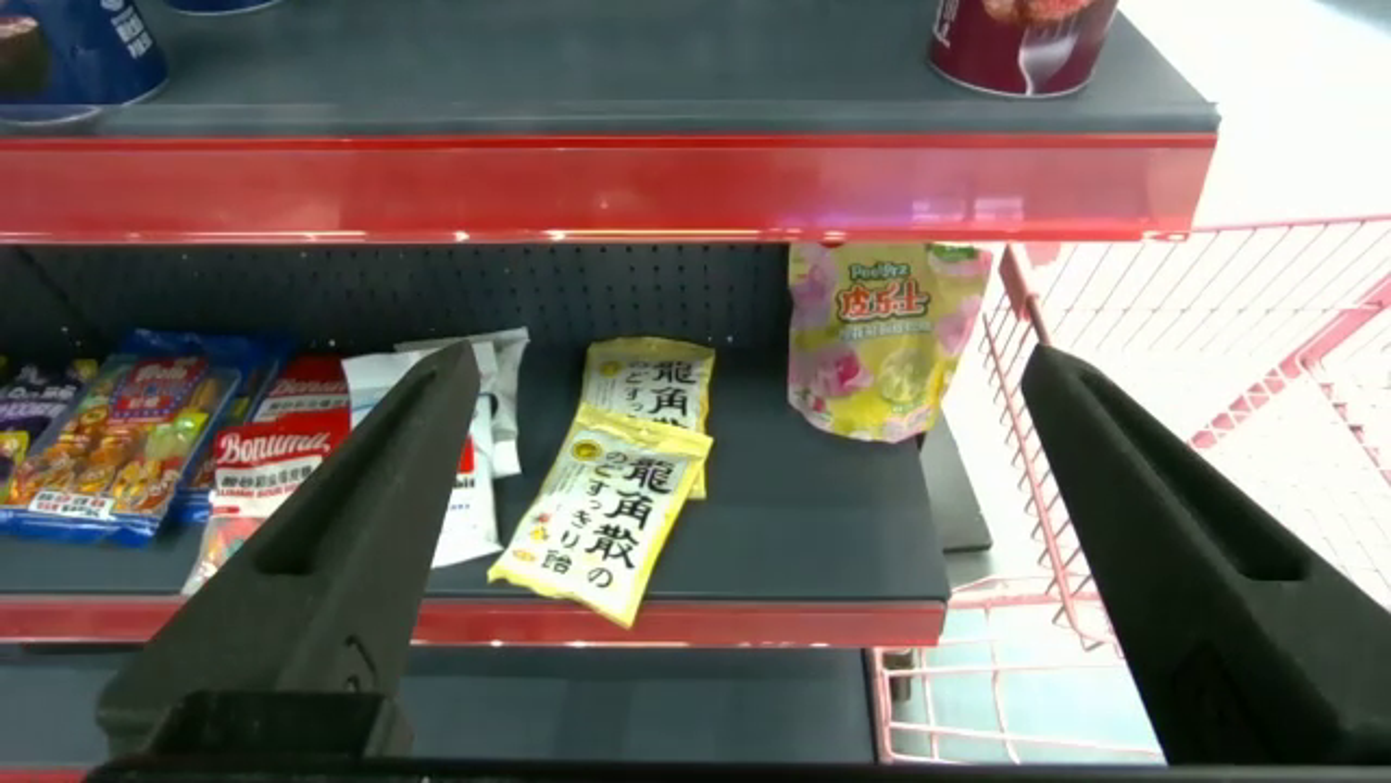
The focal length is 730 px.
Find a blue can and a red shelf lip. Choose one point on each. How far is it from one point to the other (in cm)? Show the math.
Blue can: at (83, 64), depth ≈ 27.8 cm
Red shelf lip: at (866, 185), depth ≈ 28.1 cm
Difference across the image ≈ 30.3 cm
Depth difference = 28.1 − 27.8 = 0.3 cm
Distance = √(difference across the image² + depth difference²) = √(30.3² + 0.3²) = 30.3 cm
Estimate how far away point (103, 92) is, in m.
0.287
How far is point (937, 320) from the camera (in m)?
0.630
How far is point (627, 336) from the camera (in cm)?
76.5
